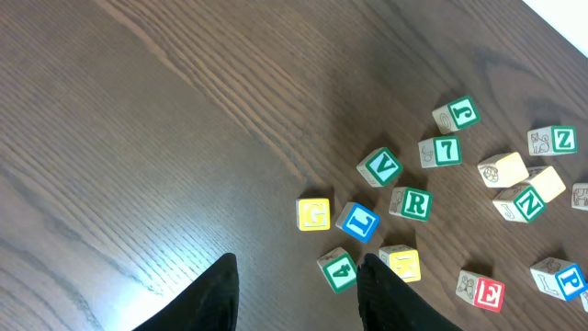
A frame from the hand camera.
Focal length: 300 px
(1) How far back from the lens is the yellow cube @ 313,211? A rough figure will do. Use a full sentence.
Solution: The distance between the camera and the yellow cube @ 313,211 comes out to 29 centimeters.
(2) Is the blue-edged block @ 358,221 on the gripper's right or left side? Use a full sentence.
Solution: The blue-edged block @ 358,221 is positioned to the gripper's right.
(3) Determine the axial distance between the fingertips and the blue-edged block @ 358,221. A rough figure will do. Use a full sentence.
Solution: The blue-edged block @ 358,221 lies ahead of the gripper tips, along the gripper axis, by 17 centimeters.
